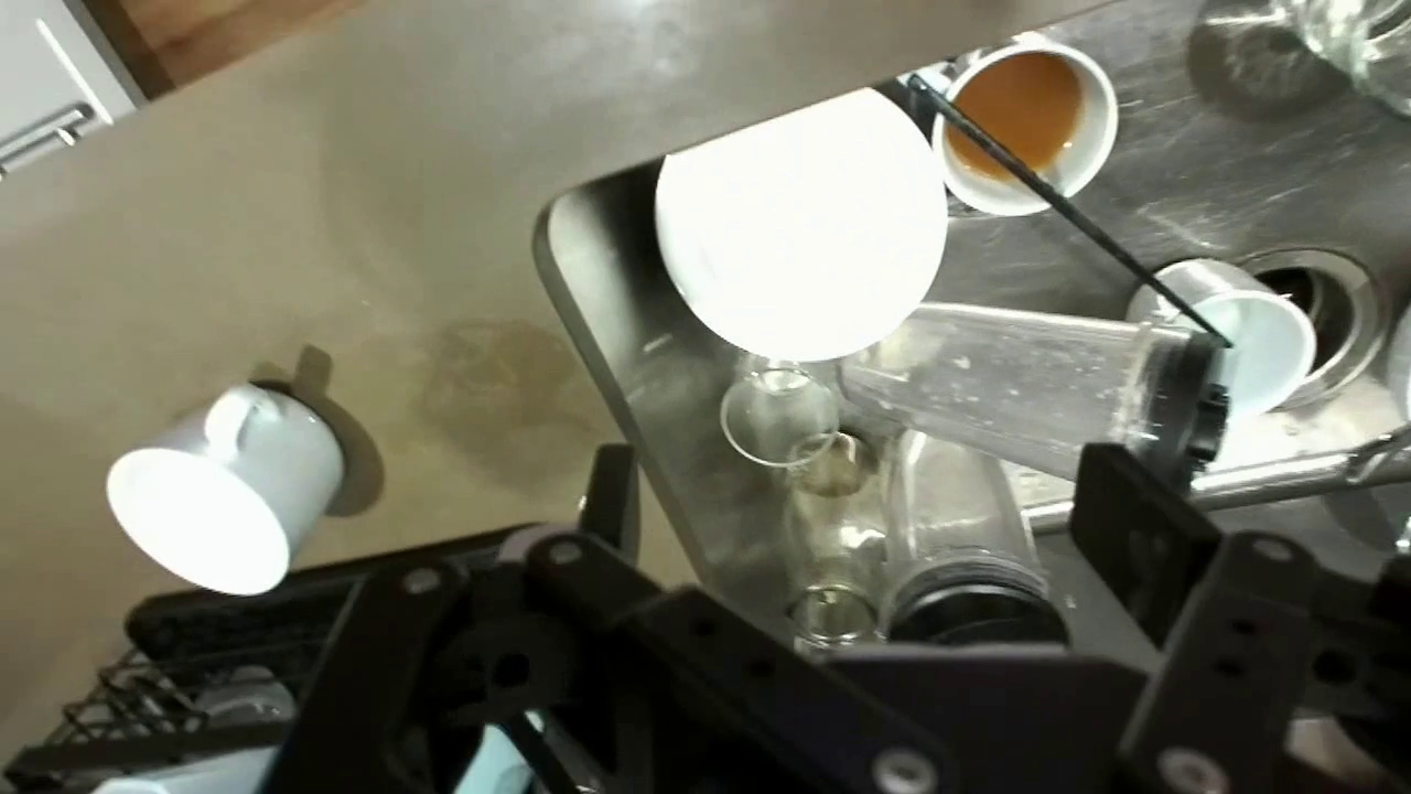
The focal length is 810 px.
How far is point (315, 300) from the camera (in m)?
0.40
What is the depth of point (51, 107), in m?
1.15
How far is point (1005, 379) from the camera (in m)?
0.45
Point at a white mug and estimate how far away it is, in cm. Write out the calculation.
Position in the image: (295, 451)
Endpoints: (166, 569), (281, 392)
Apparent size = √((281 − 166)² + (569 − 392)²) = 211 px
Actual size ≈ 10.5 cm
Depth = focal length × actual size ÷ apparent size = 810 × 10.5 ÷ 211 = 40.3 cm
